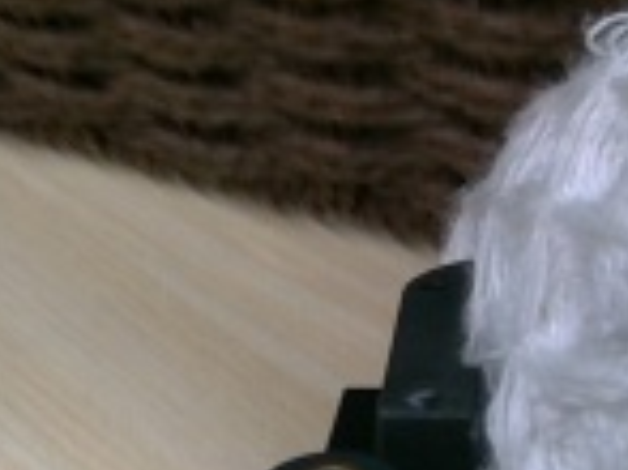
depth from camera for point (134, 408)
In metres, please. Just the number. 0.15
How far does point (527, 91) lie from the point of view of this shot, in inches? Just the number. 5
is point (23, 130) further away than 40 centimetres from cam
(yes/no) No
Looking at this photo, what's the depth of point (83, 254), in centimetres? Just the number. 17
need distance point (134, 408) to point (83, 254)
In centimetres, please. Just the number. 3
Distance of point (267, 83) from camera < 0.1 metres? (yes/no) No
